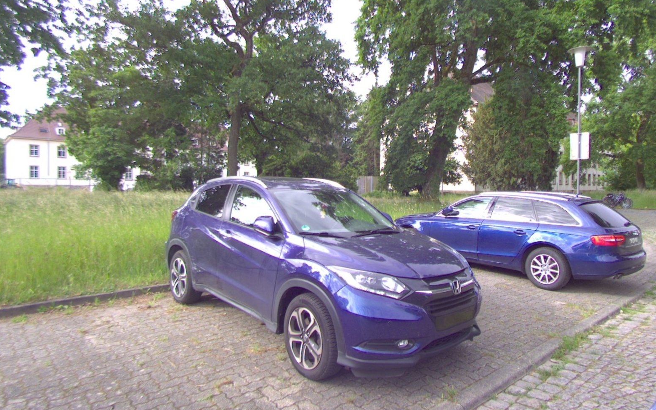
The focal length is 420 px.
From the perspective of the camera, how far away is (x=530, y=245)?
21.6 feet

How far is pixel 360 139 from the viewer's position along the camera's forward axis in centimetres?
7019

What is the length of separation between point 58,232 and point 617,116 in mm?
54333

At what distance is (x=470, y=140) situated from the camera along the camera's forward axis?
42.4m

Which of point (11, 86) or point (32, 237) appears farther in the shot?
point (11, 86)

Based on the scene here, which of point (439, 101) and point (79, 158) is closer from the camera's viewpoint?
point (439, 101)

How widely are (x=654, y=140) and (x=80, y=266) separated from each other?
60563 mm

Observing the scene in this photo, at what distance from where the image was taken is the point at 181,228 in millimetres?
5263

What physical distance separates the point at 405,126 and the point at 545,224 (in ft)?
56.5

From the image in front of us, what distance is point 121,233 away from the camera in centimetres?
702

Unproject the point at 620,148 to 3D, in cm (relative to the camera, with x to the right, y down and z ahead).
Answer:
(3642, -680, 5083)

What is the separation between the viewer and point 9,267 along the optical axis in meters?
5.32

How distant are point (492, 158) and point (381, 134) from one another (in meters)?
19.1

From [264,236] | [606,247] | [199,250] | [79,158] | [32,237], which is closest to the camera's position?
[264,236]

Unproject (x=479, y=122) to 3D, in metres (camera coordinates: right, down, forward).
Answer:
(15.66, -8.22, 42.38)

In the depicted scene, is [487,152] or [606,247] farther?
[487,152]

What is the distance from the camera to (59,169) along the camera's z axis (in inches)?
3195

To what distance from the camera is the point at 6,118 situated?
2266cm

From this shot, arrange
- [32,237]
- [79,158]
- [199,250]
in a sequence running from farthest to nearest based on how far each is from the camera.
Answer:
[79,158] → [32,237] → [199,250]

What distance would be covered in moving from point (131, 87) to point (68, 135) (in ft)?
93.0

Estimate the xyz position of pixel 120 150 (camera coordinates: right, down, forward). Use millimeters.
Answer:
(-20336, -5187, 41512)

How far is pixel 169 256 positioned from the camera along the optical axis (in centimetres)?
568

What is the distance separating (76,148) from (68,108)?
775 cm
